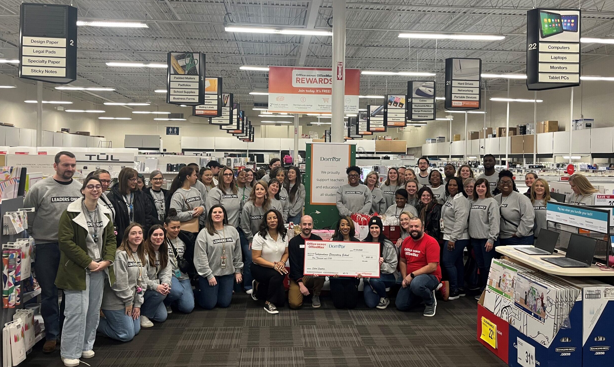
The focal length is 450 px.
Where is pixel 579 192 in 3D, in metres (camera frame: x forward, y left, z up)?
(5.33, -3.23, -0.10)

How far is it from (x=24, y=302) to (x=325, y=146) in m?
4.07

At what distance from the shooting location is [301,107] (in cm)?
1120

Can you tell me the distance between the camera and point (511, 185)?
18.1 feet

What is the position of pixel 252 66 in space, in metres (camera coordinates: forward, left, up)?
(12.19, 1.46, 3.15)

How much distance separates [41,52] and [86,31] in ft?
25.1

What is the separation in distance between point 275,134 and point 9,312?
83.6ft

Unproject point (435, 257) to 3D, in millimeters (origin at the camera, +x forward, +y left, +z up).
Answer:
(4953, -1414, -807)

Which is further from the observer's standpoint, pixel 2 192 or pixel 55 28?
pixel 55 28

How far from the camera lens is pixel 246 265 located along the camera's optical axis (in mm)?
5766

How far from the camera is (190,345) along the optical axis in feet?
13.4

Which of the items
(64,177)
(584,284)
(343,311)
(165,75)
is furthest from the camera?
(165,75)

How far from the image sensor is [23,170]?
3978 mm

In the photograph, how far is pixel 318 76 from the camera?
1125 centimetres

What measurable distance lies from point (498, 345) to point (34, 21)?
756cm

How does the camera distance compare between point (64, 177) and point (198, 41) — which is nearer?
point (64, 177)

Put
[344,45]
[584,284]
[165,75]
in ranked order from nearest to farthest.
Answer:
[584,284], [344,45], [165,75]

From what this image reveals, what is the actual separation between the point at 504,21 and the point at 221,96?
8191 mm

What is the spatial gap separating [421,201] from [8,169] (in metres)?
4.50

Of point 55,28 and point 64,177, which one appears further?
point 55,28

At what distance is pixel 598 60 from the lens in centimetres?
1525

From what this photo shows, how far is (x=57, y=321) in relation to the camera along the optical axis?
391 centimetres

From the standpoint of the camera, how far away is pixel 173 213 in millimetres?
5259
